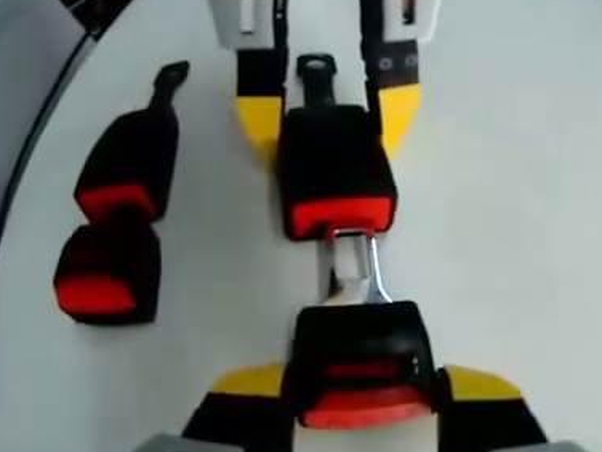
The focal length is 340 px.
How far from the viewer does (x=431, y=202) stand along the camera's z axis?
0.554 ft

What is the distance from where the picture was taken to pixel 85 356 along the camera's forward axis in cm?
13.5

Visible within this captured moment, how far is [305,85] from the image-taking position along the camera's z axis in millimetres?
221

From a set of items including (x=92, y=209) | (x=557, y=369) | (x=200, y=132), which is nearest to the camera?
(x=557, y=369)

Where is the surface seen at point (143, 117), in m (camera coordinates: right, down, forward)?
(-0.092, -0.060, 0.173)

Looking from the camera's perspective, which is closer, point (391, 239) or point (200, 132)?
point (391, 239)

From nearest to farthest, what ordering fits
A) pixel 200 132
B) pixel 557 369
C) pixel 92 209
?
pixel 557 369 < pixel 92 209 < pixel 200 132

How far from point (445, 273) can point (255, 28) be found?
0.136 metres

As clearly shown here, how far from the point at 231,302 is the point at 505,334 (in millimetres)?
126

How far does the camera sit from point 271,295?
0.148 metres

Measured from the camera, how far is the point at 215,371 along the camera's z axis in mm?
131

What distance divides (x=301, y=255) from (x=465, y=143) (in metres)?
0.126

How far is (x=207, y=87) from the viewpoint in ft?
0.766

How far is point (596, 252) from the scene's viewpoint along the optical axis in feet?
0.470

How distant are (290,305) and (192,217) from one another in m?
0.070

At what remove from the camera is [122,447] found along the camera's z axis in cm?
11.2

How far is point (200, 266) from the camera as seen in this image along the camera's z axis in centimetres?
15.7

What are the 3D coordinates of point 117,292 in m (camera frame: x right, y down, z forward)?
(-0.075, 0.027, 0.121)

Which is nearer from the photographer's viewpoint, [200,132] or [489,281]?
[489,281]

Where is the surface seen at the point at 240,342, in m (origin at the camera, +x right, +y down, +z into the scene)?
(-0.027, 0.049, 0.138)

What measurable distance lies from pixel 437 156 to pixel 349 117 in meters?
0.062

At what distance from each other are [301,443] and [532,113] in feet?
0.879

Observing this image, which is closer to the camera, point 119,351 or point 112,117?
point 119,351
